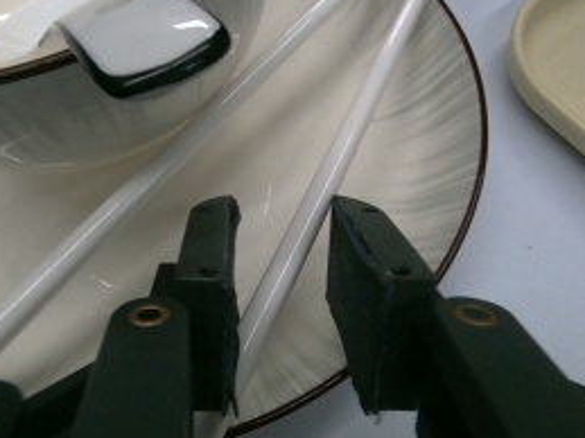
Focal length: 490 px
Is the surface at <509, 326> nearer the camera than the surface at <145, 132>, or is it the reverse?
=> The surface at <509, 326>, it seems.
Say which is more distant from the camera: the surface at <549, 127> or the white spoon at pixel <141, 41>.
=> The surface at <549, 127>, it's more distant.
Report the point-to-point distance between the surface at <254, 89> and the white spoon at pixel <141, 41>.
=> They're about 9.5 cm apart.
